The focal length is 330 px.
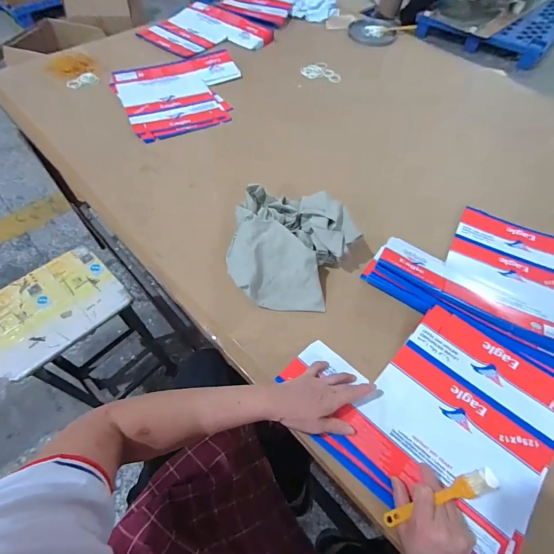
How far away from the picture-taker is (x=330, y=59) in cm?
112.9

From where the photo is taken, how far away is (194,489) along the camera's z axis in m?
0.433

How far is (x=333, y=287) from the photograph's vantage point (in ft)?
2.068

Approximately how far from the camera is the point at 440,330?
1.796ft

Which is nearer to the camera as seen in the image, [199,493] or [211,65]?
[199,493]

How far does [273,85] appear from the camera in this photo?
3.382 feet

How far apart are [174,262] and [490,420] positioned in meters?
0.595

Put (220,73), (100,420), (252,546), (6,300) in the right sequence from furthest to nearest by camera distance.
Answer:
(220,73) → (6,300) → (252,546) → (100,420)

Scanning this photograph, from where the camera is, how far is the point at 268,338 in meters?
0.624

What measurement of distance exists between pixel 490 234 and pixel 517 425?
15.64 inches

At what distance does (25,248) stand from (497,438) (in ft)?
6.147

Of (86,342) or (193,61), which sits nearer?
(193,61)

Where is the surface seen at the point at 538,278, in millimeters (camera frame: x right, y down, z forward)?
(502, 5, 640)

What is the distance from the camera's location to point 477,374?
504mm

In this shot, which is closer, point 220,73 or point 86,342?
point 220,73

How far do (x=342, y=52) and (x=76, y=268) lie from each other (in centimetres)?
106.4

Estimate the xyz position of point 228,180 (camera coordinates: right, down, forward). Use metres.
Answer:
(-0.112, -0.221, 0.793)

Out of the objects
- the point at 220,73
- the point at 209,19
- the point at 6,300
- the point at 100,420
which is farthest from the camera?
the point at 209,19

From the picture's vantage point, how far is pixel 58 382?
28.29 inches

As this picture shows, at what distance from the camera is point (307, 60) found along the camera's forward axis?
1.127 meters

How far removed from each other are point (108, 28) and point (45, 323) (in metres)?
2.229

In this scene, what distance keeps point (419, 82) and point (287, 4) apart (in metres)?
0.601

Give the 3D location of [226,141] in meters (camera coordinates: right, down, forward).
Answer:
(-0.127, -0.339, 0.865)
